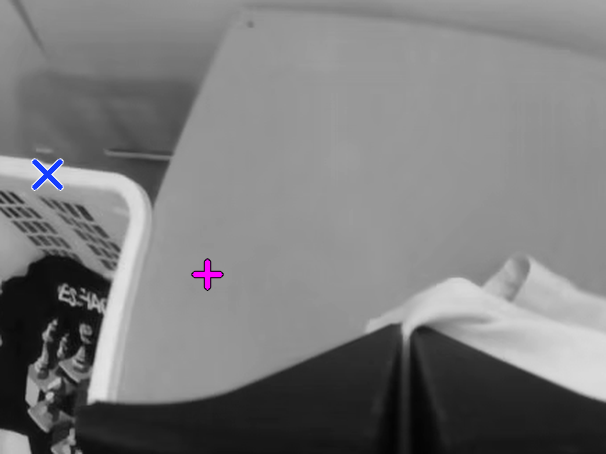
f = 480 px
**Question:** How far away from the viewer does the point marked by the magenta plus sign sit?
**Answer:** 388 mm.

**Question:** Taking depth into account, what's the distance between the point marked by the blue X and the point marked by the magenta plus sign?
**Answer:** 214 mm.

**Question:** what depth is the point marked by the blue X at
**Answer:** 443 mm.

